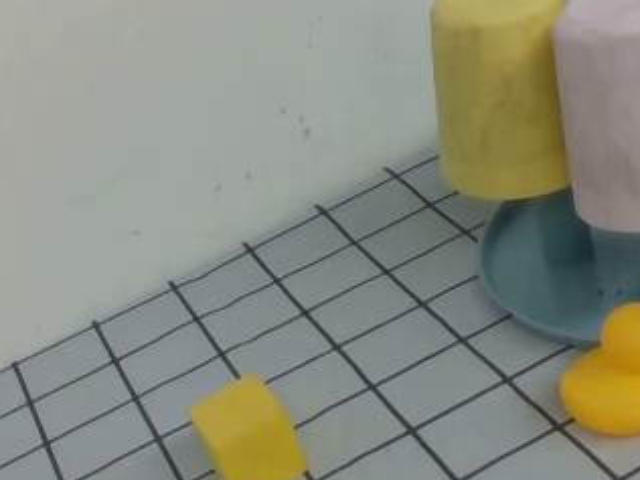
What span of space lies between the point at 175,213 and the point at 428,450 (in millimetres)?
231

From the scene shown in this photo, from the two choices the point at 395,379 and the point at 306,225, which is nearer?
the point at 395,379

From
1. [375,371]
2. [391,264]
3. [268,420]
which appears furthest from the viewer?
[391,264]

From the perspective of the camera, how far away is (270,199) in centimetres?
70.4

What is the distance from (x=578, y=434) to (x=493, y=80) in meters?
0.149

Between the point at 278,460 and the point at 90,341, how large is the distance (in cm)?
19.0

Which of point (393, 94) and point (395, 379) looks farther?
point (393, 94)

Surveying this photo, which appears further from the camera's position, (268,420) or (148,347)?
(148,347)

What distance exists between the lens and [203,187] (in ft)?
2.235

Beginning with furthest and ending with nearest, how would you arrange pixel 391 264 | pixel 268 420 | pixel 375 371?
pixel 391 264 → pixel 375 371 → pixel 268 420

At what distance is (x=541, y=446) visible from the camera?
49.8cm

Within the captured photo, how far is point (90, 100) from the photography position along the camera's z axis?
0.632 m

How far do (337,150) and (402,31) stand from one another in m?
0.077

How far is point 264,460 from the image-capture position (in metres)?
0.512

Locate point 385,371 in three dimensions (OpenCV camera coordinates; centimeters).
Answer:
(3.0, 6.1, 56.8)

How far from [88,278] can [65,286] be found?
0.042 feet

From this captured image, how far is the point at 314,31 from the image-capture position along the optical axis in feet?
2.214

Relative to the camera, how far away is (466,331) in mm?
577

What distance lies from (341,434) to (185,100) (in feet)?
0.703

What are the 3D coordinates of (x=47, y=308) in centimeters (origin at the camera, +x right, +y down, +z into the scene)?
(-14.8, 3.8, 66.8)

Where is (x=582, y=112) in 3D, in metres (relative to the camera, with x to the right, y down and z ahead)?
(0.102, -0.050, 0.483)

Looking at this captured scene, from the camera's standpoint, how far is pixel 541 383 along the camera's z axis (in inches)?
20.87

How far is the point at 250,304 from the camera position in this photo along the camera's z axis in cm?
65.1
